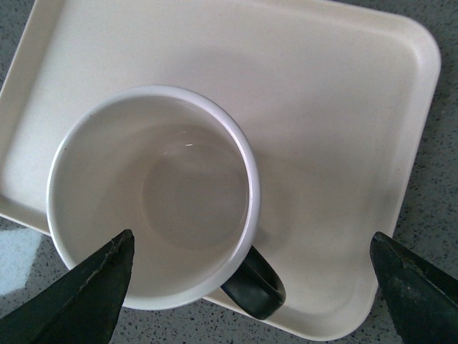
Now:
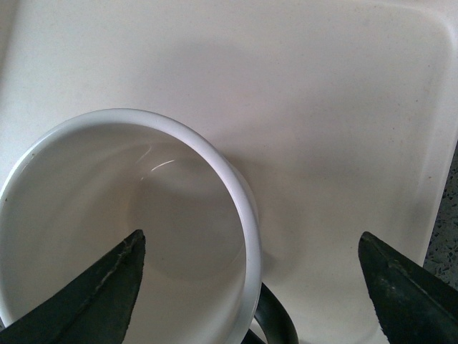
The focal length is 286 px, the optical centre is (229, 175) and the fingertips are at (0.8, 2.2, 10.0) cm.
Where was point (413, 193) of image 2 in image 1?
[385, 182]
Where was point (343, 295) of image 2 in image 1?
[324, 268]
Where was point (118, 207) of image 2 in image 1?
[136, 179]
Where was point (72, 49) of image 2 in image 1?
[105, 49]
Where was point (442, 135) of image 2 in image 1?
[409, 136]
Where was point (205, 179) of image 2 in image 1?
[212, 160]
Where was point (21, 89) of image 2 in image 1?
[57, 80]
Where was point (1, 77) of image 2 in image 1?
[41, 69]
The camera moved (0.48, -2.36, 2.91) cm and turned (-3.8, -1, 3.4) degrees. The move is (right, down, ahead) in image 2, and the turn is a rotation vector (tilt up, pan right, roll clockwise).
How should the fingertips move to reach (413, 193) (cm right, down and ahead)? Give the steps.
Same point in image 1: (385, 182)
Lens distortion: small
Corrected for the turn = (385, 182) rotated by (3.8, 1, -3.4) degrees = (391, 153)
Shift in y = 153 - 193 = -40 px
Pixels from centre = 153 - 175 = -22 px
Depth = (focal length · move down - pixels from centre · move ahead) / shift = (286 · (-2.36) - (-22) · 2.91) / (-40) = (-674.96 - (-64.02)) / (-40) = -610.94 / (-40) = 15.3 cm
Right of the camera ≈ 10.0 cm
Down from the camera ≈ 1.0 cm
From the fingertips = (right, down, depth) - fingertips = (10.0, 1.0, 15.3) - (0.8, 2.2, 10.0) = (9.2, -1.2, 5.3) cm
Between the fingers? no
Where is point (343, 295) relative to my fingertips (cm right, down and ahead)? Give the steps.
Same point in image 1: (324, 268)
Lens distortion: small
Corrected for the turn = (324, 268) rotated by (3.8, 1, -3.4) degrees = (333, 242)
Shift in y = 242 - 295 = -53 px
Pixels from centre = 242 - 175 = 67 px
Depth = (focal length · move down - pixels from centre · move ahead) / shift = (286 · (-2.36) - 67 · 2.91) / (-53) = (-674.96 - 194.97) / (-53) = -869.93 / (-53) = 16.4 cm
Right of the camera = (x - centre x) · depth / focal length = (343 - 229) · 16.4 / 286 = 6.5 cm
Down from the camera = (y - centre y) · depth / focal length = (295 - 175) · 16.4 / 286 = 6.9 cm
From the fingertips = (right, down, depth) - fingertips = (6.5, 6.9, 16.4) - (0.8, 2.2, 10.0) = (5.7, 4.7, 6.4) cm
Between the fingers? no
